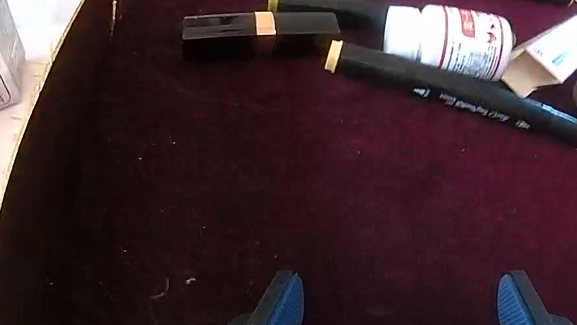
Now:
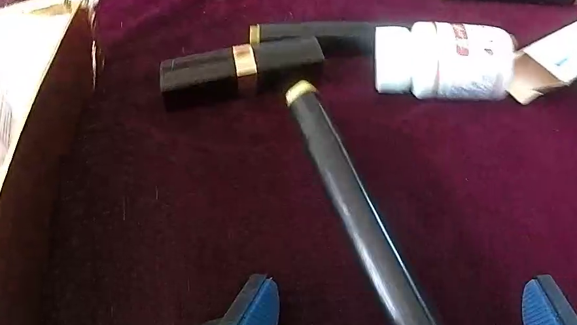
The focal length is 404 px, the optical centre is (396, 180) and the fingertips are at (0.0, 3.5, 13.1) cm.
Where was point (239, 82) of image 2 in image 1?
[258, 45]
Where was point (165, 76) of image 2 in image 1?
[187, 31]
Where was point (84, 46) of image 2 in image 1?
out of view
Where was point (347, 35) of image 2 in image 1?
[361, 11]
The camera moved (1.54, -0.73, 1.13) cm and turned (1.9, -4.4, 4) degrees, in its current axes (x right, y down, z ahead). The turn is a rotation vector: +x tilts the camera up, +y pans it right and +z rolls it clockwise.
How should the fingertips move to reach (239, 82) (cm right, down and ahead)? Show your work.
Match in image 1: (258, 45)
Lens distortion: noticeable, but triangulation still works here
With the camera's turn undone = (258, 45) rotated by (-1.9, 4.4, -4) degrees = (285, 71)
Disparity in x = 285 − 239 = 46 px
Pixels from centre = 285 − 396 = -111 px
Depth = (focal length × move right − pixels from centre × move ahead) ÷ disparity = (404 × 1.54 − (-111) × 1.13) ÷ 46 = (622.16 − (-125.43)) ÷ 46 = 747.59 ÷ 46 = 16.3 cm
Right of the camera ≈ -6.8 cm
Down from the camera ≈ -4.2 cm
From the fingertips = (right, down, depth) − fingertips = (-6.8, -4.2, 16.3) − (0.0, 3.5, 13.1) = (-6.8, -7.7, 3.2) cm
Between the fingers? no
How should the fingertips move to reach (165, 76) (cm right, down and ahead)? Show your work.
Match in image 1: (187, 31)
Lens distortion: noticeable, but triangulation still works here
With the camera's turn undone = (187, 31) rotated by (-1.9, 4.4, -4) degrees = (218, 64)
Disparity in x = 218 − 165 = 53 px
Pixels from centre = 218 − 396 = -178 px
Depth = (focal length × move right − pixels from centre × move ahead) ÷ disparity = (404 × 1.54 − (-178) × 1.13) ÷ 53 = (622.16 − (-201.14)) ÷ 53 = 823.3 ÷ 53 = 15.5 cm
Right of the camera ≈ -10.3 cm
Down from the camera ≈ -4.6 cm
From the fingertips = (right, down, depth) − fingertips = (-10.3, -4.6, 15.5) − (0.0, 3.5, 13.1) = (-10.3, -8.1, 2.4) cm
Between the fingers? no
